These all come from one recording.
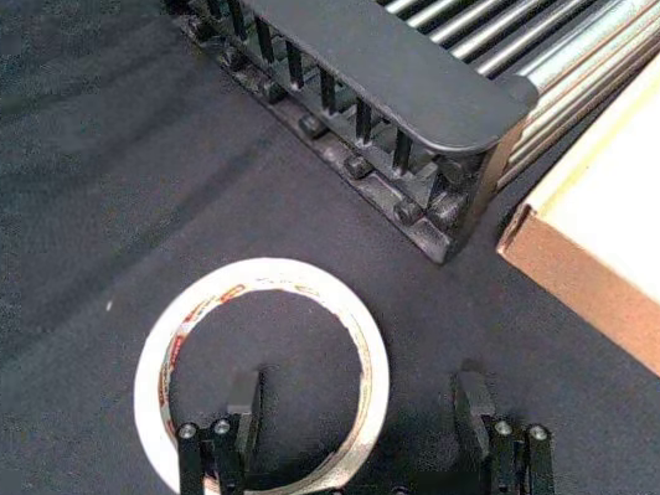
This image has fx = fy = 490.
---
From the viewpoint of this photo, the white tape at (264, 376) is 19 cm away.
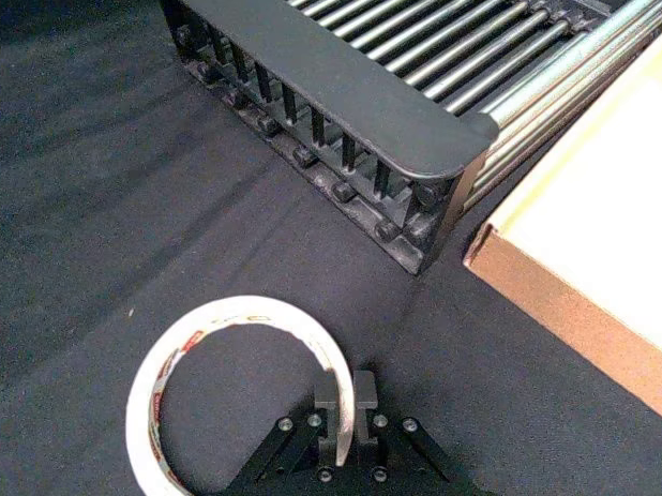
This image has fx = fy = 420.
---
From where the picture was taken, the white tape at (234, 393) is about 18 cm away.
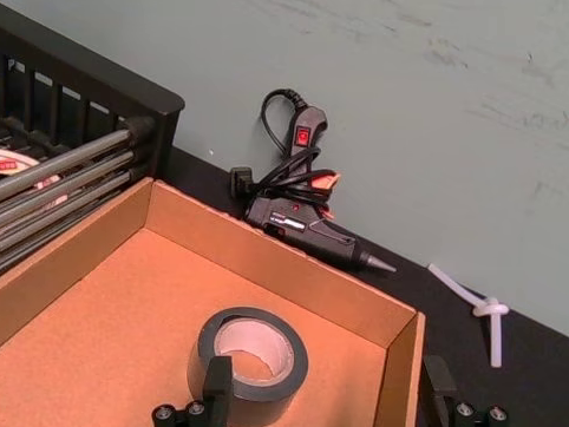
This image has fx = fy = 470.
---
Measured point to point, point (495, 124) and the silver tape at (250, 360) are 24 cm apart.
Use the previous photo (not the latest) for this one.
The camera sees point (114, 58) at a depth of 30 cm.
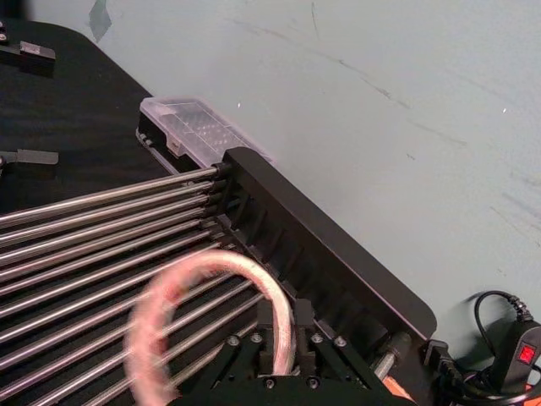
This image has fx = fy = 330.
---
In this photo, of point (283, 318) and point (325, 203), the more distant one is point (325, 203).
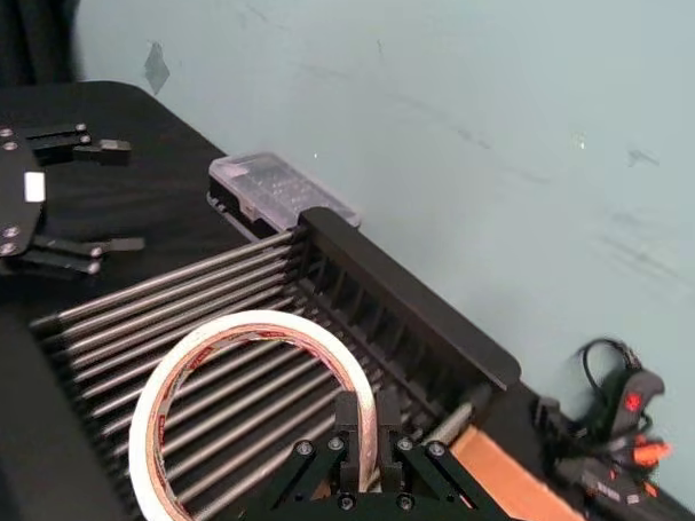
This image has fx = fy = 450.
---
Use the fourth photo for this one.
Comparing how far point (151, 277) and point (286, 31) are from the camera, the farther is point (286, 31).
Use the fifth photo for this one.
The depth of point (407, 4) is 38 cm.
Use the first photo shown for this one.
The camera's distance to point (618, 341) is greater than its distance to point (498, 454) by 4 cm.
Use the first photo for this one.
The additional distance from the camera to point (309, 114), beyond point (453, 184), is 6 cm.
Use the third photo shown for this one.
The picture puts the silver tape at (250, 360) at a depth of 27 cm.
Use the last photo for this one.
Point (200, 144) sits 63 cm from the camera.
